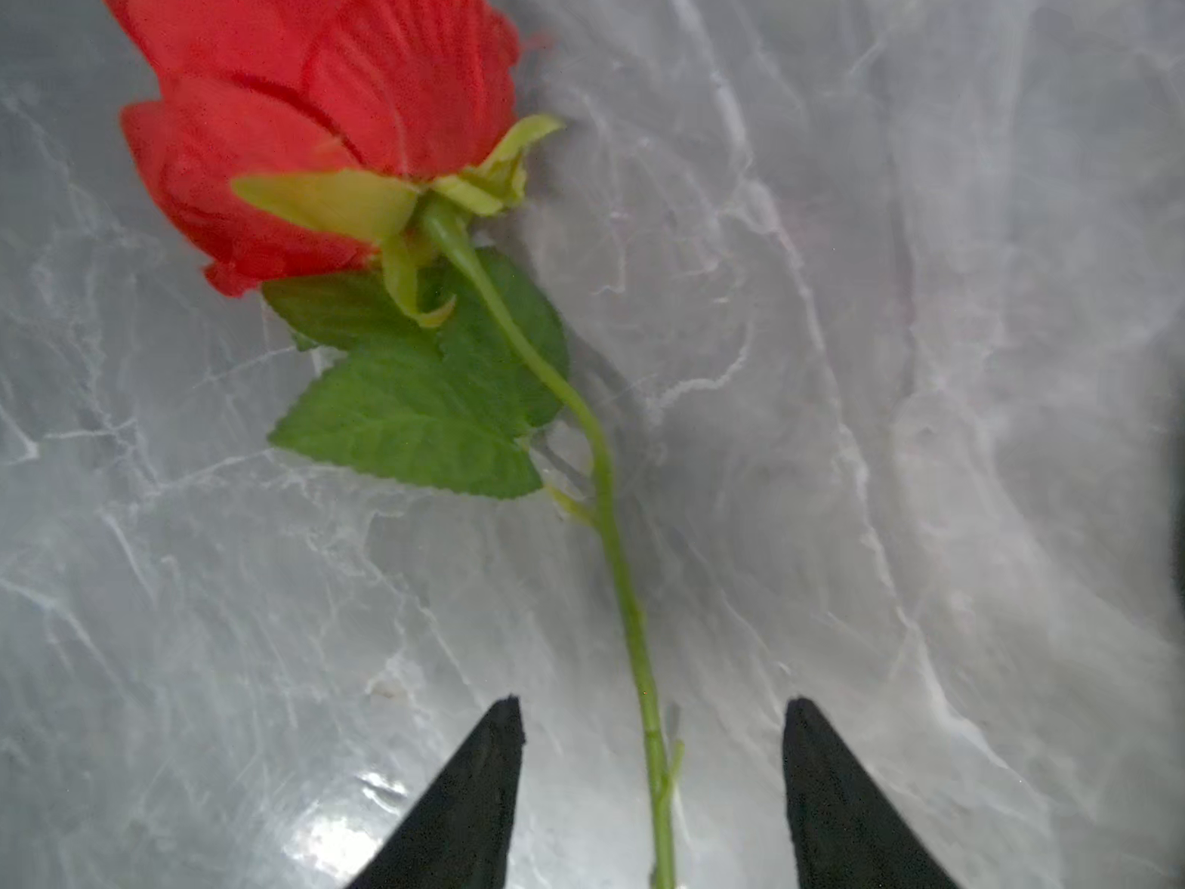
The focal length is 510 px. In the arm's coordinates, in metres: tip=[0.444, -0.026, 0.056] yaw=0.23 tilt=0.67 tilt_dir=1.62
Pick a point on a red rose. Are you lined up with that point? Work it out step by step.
Red rose: at (313, 131)
Where the gripper would land if lowered straight down: (630, 681)
Offset right in the picture ≈ -0.064 m
Offset up in the picture ≈ 0.102 m
Picture right, in the arm's axes = (cos(yaw), sin(yaw)) = (cos(0.23), sin(0.23)) = (0.974, 0.228)
Picture up, in the arm's axes = (-sin(yaw), cos(yaw)) = (-0.228, 0.974)
Move = offset right · picture right + offset up · picture up = -0.064 · (0.974, 0.228) + 0.102 · (-0.228, 0.974) = (-0.086, 0.085) m
Goal = tip + move = (0.444, -0.026) + (-0.086, 0.085) = (0.358, 0.059) m
Length of the move = √((-0.086)² + 0.085²) = 0.121 m
Lined up (within 0.02 m)? 0.121 ≥ 0.02, so no
